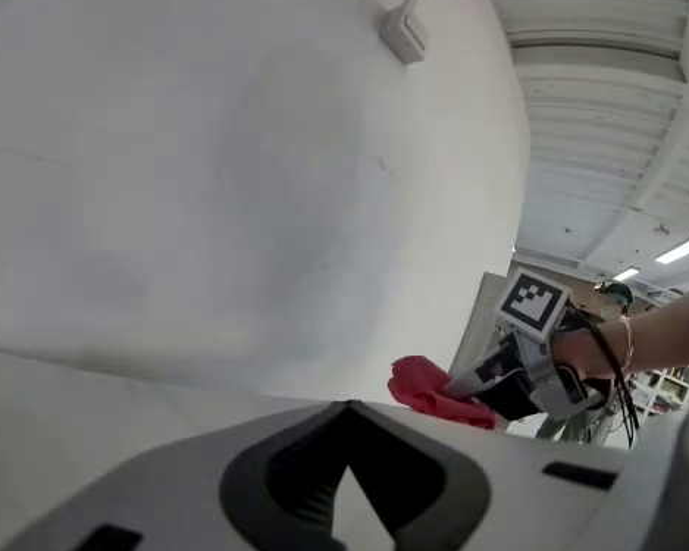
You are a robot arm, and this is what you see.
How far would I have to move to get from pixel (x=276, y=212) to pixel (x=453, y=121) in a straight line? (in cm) About 54.6 centimetres.
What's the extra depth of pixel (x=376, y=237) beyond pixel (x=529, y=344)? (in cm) The gap is 20.4 centimetres.
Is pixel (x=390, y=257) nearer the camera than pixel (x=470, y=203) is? yes
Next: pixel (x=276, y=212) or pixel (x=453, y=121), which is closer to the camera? Pixel (x=276, y=212) is nearer the lens.
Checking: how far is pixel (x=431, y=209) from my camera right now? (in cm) It's about 50.5 centimetres away.
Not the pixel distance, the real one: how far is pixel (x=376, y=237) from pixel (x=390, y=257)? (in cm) 6.2 centimetres or so.
